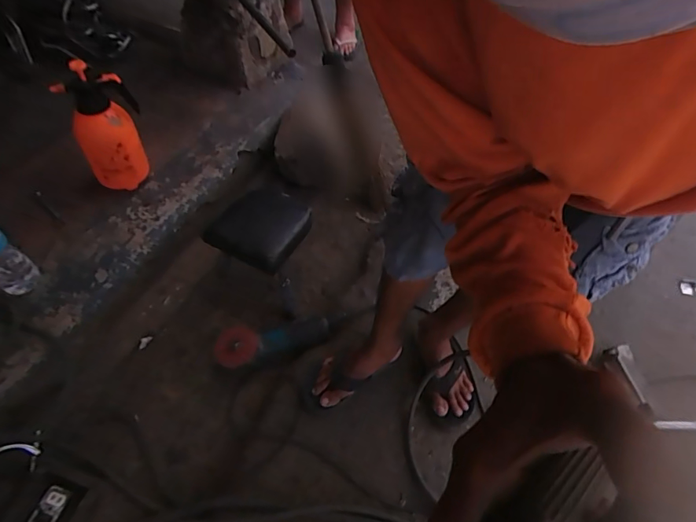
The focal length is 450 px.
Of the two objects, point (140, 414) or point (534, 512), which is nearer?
point (534, 512)

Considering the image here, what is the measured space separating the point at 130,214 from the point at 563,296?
4.117 feet

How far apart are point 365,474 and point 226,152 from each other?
3.382 feet

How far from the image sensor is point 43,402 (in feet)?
3.085

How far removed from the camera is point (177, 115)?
1.495m

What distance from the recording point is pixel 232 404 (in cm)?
104.1

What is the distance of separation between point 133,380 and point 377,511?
2.182 feet

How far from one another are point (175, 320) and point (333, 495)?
624 millimetres

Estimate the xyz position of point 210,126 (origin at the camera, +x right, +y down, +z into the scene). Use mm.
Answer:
(-460, -448, 1503)

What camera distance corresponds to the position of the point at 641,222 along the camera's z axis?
58.9 centimetres

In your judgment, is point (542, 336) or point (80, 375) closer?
point (542, 336)

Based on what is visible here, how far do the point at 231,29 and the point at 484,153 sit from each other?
1.415 metres

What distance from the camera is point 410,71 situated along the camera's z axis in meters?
0.282

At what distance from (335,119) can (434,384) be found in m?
1.019

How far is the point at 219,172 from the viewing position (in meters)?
1.384

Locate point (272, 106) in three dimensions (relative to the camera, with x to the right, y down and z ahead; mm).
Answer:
(-267, -547, 1592)

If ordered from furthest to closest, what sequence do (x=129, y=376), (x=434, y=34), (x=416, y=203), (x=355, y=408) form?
(x=129, y=376) → (x=355, y=408) → (x=416, y=203) → (x=434, y=34)

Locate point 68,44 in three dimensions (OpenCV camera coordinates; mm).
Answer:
(-1113, -862, 1788)

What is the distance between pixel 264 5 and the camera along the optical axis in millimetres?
1526

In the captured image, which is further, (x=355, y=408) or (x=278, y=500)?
(x=355, y=408)

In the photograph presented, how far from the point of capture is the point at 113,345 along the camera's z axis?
1.101 m

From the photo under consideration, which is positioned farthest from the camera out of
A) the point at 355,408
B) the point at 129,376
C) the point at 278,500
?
the point at 129,376

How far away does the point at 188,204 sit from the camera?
1308mm
